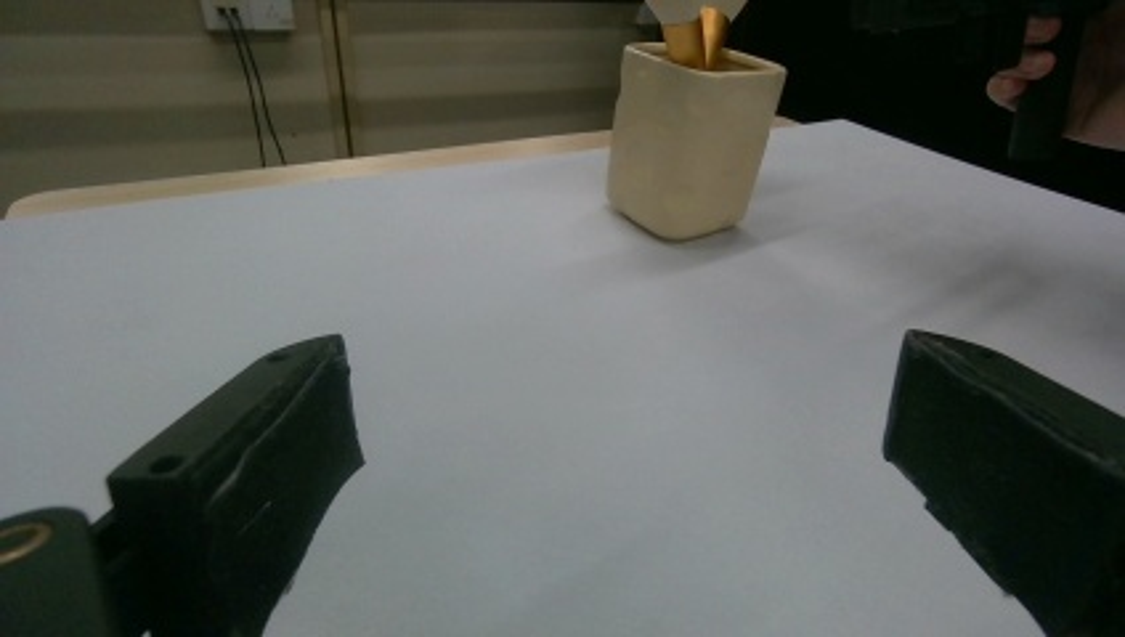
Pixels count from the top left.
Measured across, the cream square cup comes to 9 centimeters.
